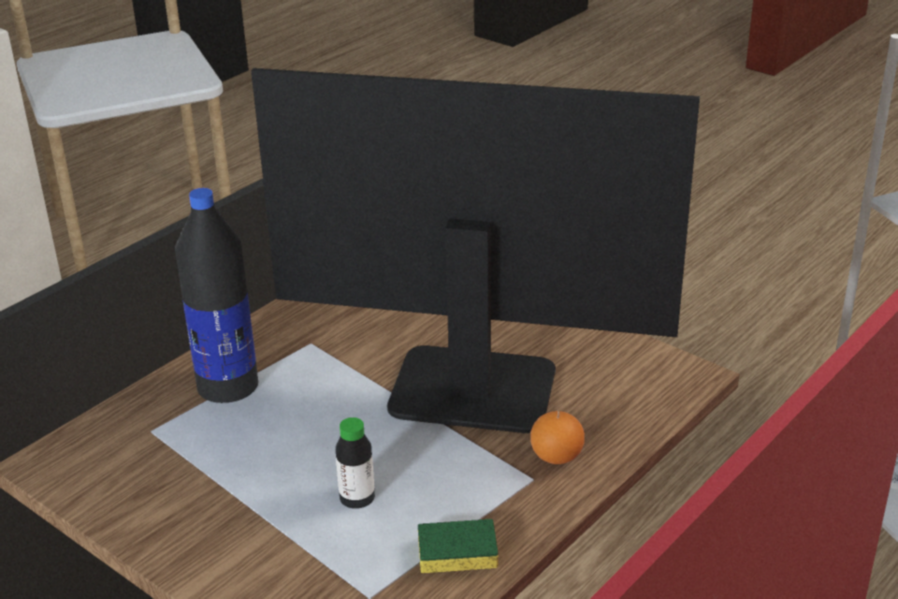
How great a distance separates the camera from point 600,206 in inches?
64.51

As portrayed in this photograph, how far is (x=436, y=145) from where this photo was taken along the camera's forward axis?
163.8 cm

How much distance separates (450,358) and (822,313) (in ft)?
5.131

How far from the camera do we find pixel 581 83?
4.204 metres

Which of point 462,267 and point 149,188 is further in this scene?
point 149,188

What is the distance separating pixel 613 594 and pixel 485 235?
620 mm

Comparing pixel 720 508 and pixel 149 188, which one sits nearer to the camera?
pixel 720 508

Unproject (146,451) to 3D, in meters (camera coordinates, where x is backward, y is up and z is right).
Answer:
(-1.748, -0.204, -0.407)

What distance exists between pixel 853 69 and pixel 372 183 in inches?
118.00

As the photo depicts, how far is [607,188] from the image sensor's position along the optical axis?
1.623 metres

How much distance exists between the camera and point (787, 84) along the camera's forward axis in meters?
4.166

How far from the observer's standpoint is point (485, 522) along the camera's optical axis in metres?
1.578

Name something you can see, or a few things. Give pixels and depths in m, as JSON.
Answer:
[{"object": "sponge", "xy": [457, 546], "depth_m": 1.545}, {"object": "monitor", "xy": [477, 219], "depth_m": 1.684}]

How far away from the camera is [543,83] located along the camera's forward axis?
165.75 inches

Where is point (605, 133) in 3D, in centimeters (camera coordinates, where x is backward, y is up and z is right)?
(-158.2, 20.2, 19.1)

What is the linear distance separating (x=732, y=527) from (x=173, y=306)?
3.493 ft

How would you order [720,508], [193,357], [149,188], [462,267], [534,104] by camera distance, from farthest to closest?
[149,188], [193,357], [462,267], [534,104], [720,508]

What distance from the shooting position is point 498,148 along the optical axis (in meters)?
1.622
